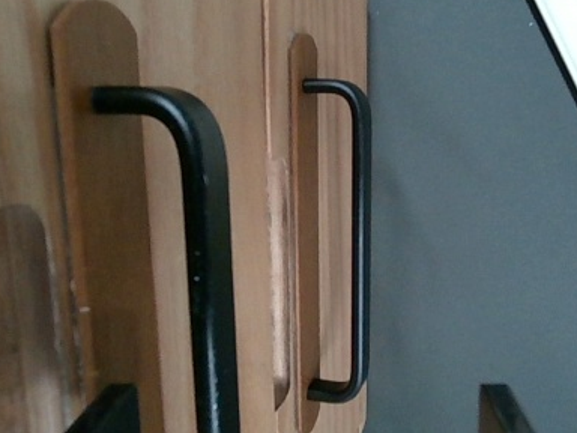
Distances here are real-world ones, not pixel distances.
[INFO] the spot at (471, 251) / the spot at (313, 118) distance: 17.1 cm
[INFO] the spot at (552, 12) / the spot at (129, 265) distance: 30.5 cm
[INFO] the spot at (532, 319) / the spot at (199, 333) distance: 31.2 cm
[INFO] the spot at (532, 319)/the spot at (313, 118) farther from lens: the spot at (532, 319)
[INFO] camera-to-spot at (552, 12) distance: 34.1 cm
[INFO] depth order the spot at (471, 251) vs the spot at (275, 426) - farther: the spot at (471, 251)
[INFO] camera depth of the spot at (199, 333): 14.9 cm
